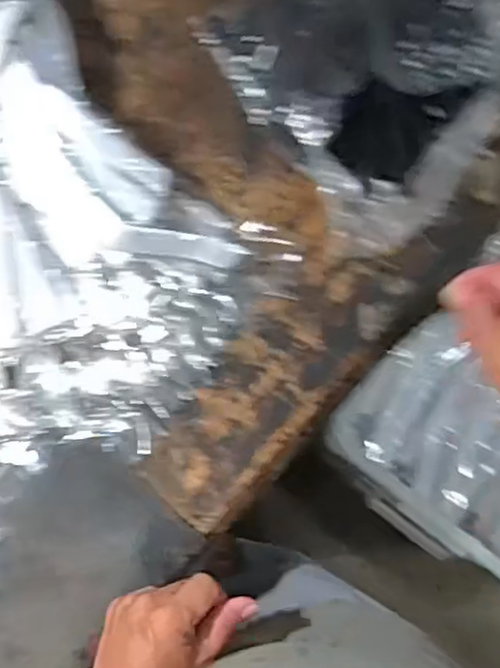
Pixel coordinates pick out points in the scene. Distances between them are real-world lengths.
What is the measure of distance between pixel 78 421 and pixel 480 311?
319 millimetres

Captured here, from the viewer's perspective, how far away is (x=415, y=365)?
1204 mm

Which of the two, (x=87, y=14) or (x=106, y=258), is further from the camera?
(x=87, y=14)

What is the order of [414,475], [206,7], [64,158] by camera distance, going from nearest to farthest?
[64,158] < [206,7] < [414,475]

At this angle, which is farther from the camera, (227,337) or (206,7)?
(206,7)

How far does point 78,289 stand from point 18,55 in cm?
16.9

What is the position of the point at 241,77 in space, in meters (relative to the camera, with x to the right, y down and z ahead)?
(-0.011, -0.216, 0.643)

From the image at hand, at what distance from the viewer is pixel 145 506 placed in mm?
561

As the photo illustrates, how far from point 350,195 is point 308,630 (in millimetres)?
355

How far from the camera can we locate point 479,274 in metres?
0.525

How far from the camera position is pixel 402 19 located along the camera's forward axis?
0.625m

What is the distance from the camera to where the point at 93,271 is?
0.552 meters

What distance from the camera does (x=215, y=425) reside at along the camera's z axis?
58.0 centimetres

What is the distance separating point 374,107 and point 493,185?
0.124 metres

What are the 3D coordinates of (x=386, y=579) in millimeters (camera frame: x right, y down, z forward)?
(296, 533, 1467)

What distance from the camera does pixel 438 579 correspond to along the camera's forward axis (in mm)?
1403

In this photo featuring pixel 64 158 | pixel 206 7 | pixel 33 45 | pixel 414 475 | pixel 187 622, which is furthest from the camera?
pixel 414 475

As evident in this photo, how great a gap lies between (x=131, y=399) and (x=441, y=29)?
398mm

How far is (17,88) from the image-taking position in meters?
0.513

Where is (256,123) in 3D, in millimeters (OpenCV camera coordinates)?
(2, -177, 638)

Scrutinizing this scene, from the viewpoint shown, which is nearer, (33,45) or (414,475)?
(33,45)

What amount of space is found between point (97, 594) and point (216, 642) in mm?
138

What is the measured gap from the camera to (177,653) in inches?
17.09
